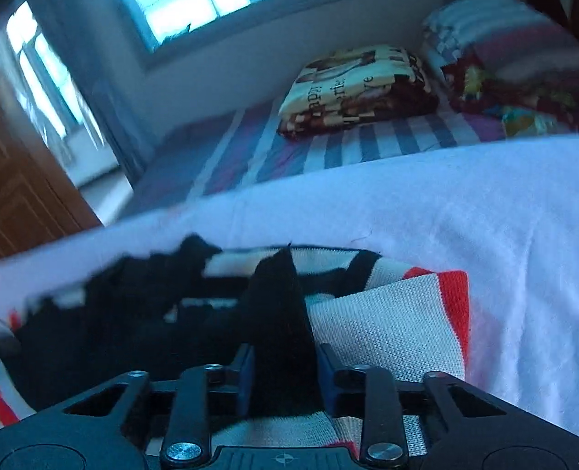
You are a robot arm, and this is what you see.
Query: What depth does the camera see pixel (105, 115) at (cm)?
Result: Around 153.3 cm.
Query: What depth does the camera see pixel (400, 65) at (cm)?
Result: Around 97.7 cm.
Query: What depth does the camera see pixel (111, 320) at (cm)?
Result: Around 26.2 cm.
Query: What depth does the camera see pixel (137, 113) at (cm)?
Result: Around 167.5 cm.
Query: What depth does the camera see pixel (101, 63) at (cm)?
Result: Around 145.8 cm.
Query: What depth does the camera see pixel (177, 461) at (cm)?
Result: Around 5.0 cm.
